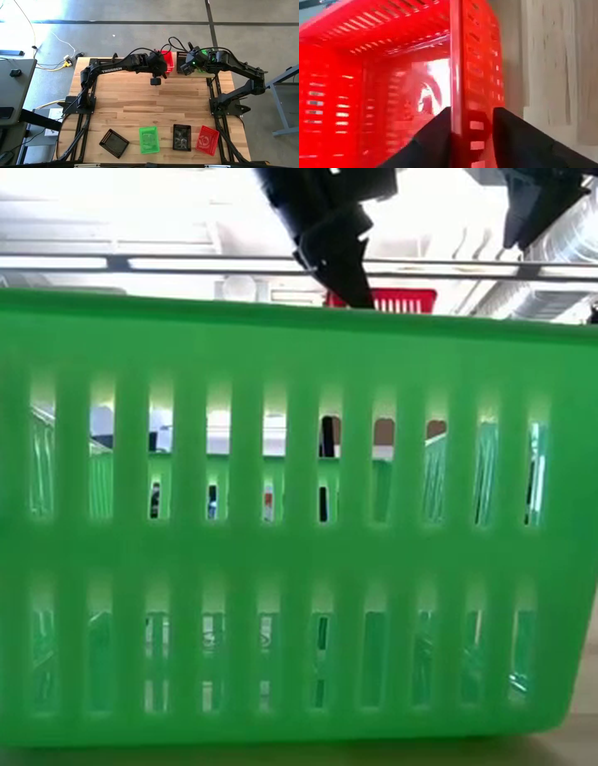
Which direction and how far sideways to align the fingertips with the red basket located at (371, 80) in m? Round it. Estimate: 0.09 meters to the left.
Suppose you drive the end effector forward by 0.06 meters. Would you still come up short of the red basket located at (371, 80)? yes
